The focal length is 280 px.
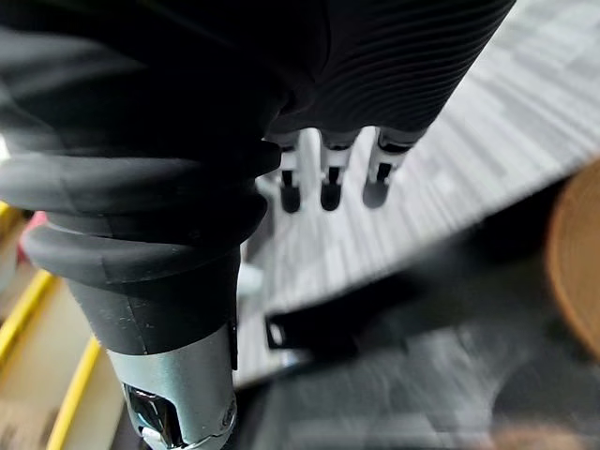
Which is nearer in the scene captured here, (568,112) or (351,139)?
(351,139)

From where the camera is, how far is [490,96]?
71.3 centimetres

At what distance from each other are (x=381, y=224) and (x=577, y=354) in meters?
0.791

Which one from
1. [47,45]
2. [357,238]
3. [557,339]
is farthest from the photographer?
[357,238]

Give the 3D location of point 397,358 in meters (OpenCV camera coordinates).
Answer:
(0.050, 0.059, 0.137)

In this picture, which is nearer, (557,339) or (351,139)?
(557,339)

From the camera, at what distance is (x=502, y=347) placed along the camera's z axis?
107 millimetres

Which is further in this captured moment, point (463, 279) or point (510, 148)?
point (510, 148)

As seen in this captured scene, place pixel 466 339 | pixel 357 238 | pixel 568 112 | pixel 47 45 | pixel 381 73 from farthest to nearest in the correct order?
1. pixel 357 238
2. pixel 568 112
3. pixel 466 339
4. pixel 381 73
5. pixel 47 45

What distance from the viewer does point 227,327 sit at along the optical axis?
0.075m

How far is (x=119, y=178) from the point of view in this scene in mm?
46

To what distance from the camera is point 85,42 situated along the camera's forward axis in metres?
0.038

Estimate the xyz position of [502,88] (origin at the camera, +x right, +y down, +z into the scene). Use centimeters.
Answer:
(51.7, -37.3, 69.7)

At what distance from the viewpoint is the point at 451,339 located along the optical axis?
0.434 ft

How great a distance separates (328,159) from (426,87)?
0.257 feet

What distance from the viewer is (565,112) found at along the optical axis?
1.838 ft

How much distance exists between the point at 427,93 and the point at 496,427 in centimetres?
10.9

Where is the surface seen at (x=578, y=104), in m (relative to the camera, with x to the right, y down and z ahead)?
(0.563, -0.265, 0.544)

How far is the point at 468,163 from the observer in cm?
69.8

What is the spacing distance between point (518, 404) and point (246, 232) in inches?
4.12

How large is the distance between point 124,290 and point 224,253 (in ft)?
0.066

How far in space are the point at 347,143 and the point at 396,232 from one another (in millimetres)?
712

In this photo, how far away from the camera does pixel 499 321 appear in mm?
113
